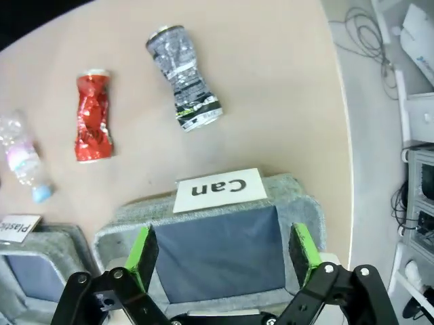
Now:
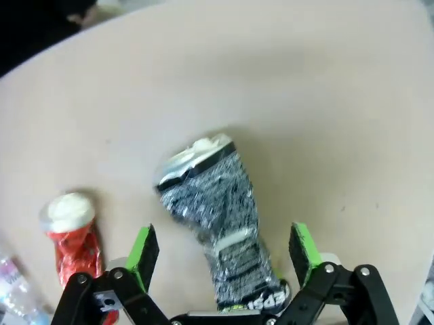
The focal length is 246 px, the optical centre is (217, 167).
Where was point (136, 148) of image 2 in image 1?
[138, 45]
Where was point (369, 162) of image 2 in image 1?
[268, 47]
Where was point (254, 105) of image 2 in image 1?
[200, 21]
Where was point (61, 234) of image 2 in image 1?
[91, 77]
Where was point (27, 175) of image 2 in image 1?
[64, 72]
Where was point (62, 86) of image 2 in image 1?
[99, 19]
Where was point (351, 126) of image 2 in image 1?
[254, 29]
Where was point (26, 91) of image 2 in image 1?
[73, 24]
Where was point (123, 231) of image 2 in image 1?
[124, 94]
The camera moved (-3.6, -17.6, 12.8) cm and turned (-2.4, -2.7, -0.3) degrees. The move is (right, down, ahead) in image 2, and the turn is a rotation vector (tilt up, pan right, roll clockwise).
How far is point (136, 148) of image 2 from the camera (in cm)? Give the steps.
In image 1: (138, 45)
Lens distortion: too large to triangulate
Depth by eye: about 18.4 cm
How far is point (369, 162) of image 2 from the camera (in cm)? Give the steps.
In image 1: (268, 47)
Lens distortion: too large to triangulate
Depth by eye: about 17.2 cm
